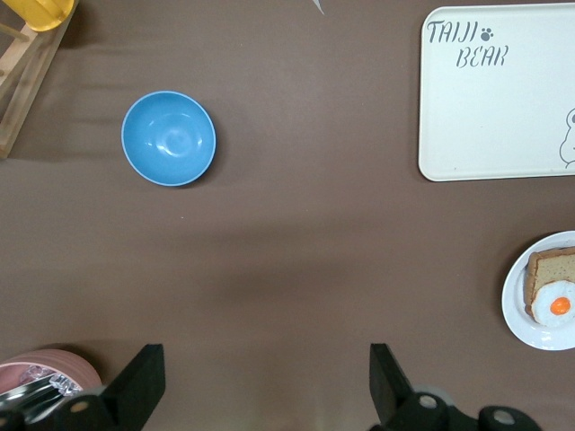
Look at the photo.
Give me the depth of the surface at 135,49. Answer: 0.517 metres
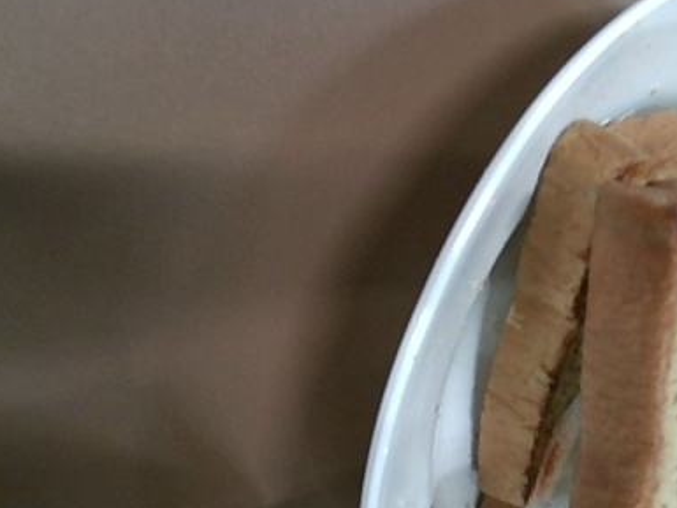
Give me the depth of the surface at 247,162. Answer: 0.125 metres
